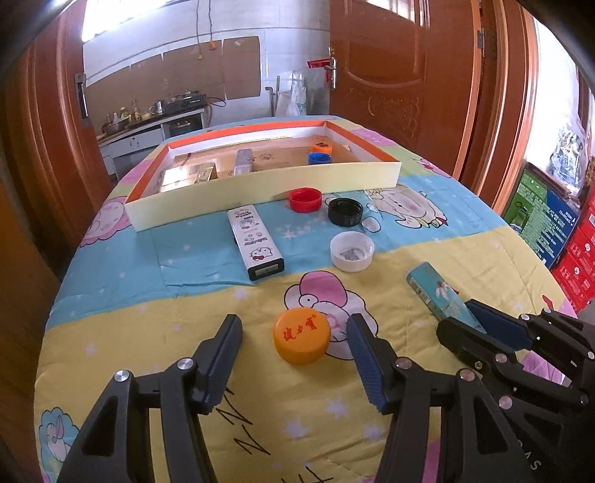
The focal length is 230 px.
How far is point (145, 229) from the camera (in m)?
0.191
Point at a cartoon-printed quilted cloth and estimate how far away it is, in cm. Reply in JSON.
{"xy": [186, 255], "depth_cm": 16.4}
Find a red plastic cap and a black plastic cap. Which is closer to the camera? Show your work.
Red plastic cap: at (304, 199), depth: about 21.4 cm
Black plastic cap: at (344, 211), depth: about 19.1 cm
Compare the depths: 19.1 < 21.4
Answer: black plastic cap
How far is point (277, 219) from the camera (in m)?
0.195
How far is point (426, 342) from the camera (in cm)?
11.2
